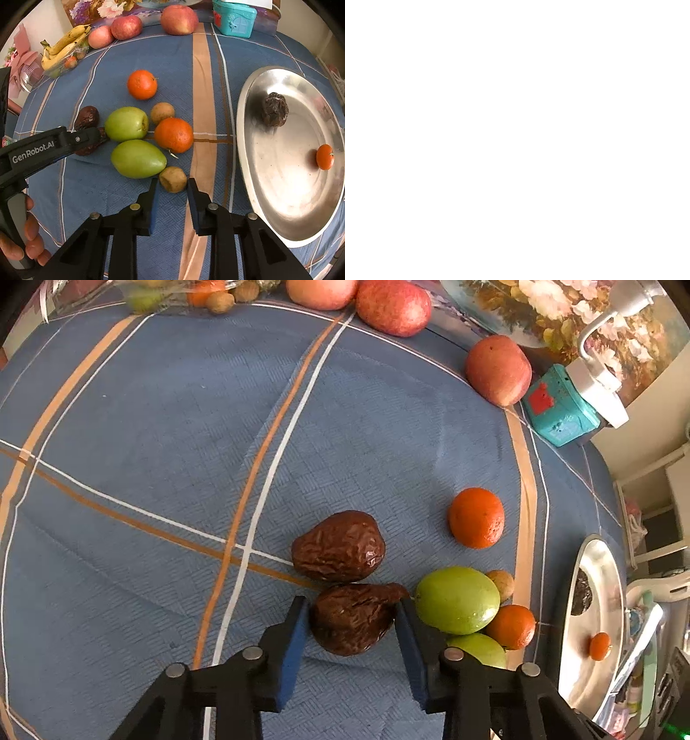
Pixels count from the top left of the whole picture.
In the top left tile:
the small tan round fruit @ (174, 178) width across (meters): 0.023
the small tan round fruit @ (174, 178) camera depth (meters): 0.116
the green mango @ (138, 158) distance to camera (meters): 0.110
